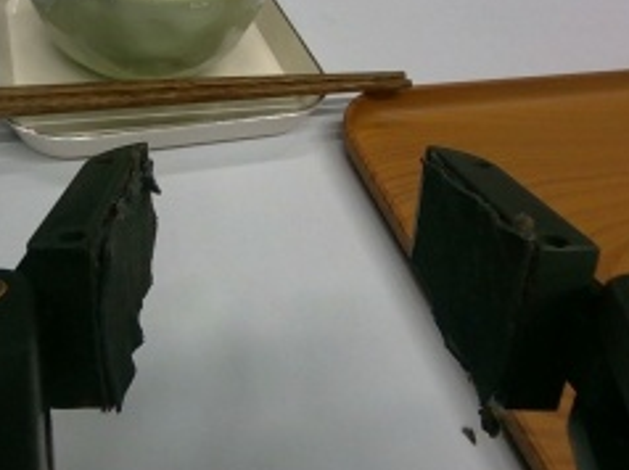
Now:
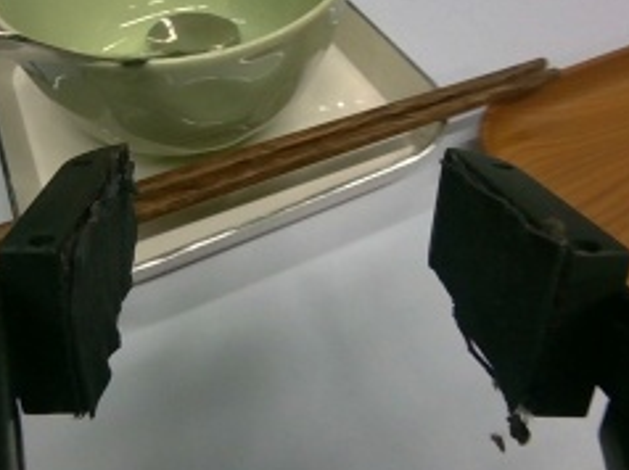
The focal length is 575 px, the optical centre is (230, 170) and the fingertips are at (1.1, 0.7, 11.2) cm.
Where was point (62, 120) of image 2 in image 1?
[40, 39]
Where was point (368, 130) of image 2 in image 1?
[265, 88]
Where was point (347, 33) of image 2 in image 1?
[266, 17]
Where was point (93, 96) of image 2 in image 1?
[73, 15]
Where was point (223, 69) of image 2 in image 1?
[170, 13]
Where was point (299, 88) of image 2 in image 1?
[222, 48]
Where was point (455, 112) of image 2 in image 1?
[330, 91]
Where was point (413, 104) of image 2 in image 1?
[301, 79]
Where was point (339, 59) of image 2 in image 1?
[257, 36]
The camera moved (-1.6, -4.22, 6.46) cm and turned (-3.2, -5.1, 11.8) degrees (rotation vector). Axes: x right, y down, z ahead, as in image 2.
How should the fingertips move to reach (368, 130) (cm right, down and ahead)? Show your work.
Same point in image 1: (265, 88)
Lens distortion: small
With the camera's turn undone = (265, 88) rotated by (3.2, 5.1, -11.8) degrees = (296, 43)
Disparity in y = 43 - 130 = -87 px
Pixels from centre = 43 - 170 = -127 px
Depth = (focal length * move down - pixels from centre * move ahead) / disparity = (575 * (-4.22) - (-127) * 6.46) / (-87) = (-2426.5 - (-820.42)) / (-87) = -1606.08 / (-87) = 18.5 cm
Right of the camera = (x - centre x) * depth / focal length = (368 - 230) * 18.5 / 575 = 4.4 cm
Down from the camera = (y - centre y) * depth / focal length = (130 - 170) * 18.5 / 575 = -1.3 cm
From the fingertips = (right, down, depth) - fingertips = (4.4, -1.3, 18.5) - (1.1, 0.7, 11.2) = (3.3, -2.0, 7.3) cm
Between the fingers? no
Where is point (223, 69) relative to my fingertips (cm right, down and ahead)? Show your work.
Same point in image 1: (170, 13)
Lens distortion: small
With the camera's turn undone = (170, 13) rotated by (3.2, 5.1, -11.8) degrees = (186, -10)
Disparity in y = -10 - 69 = -79 px
Pixels from centre = -10 - 170 = -180 px
Depth = (focal length * move down - pixels from centre * move ahead) / disparity = (575 * (-4.22) - (-180) * 6.46) / (-79) = (-2426.5 - (-1162.8)) / (-79) = -1263.7 / (-79) = 16.0 cm
Right of the camera = (x - centre x) * depth / focal length = (223 - 230) * 16.0 / 575 = -0.2 cm
Down from the camera = (y - centre y) * depth / focal length = (69 - 170) * 16.0 / 575 = -2.8 cm
From the fingertips = (right, down, depth) - fingertips = (-0.2, -2.8, 16.0) - (1.1, 0.7, 11.2) = (-1.3, -3.5, 4.8) cm
Between the fingers? no
